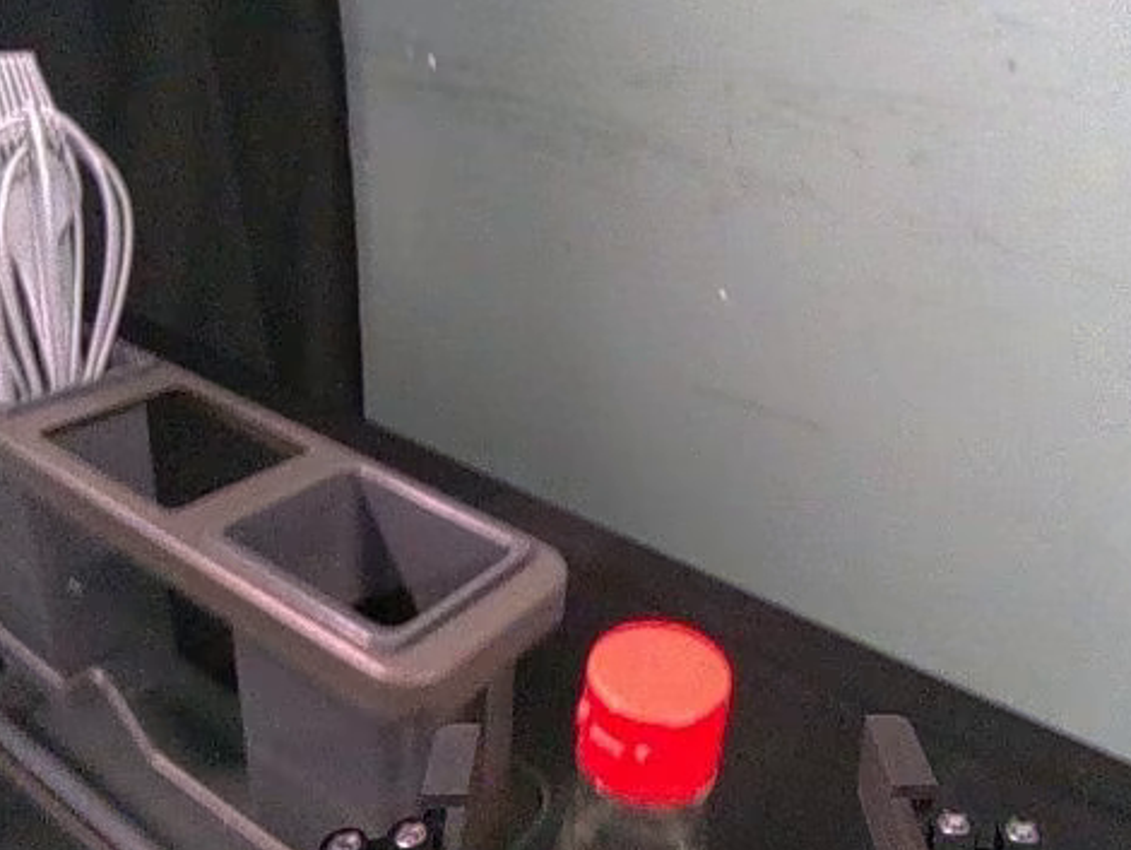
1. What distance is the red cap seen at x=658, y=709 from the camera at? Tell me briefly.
The red cap seen at x=658, y=709 has a depth from the camera of 17.8 cm.
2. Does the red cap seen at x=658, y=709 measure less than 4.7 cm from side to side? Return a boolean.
True
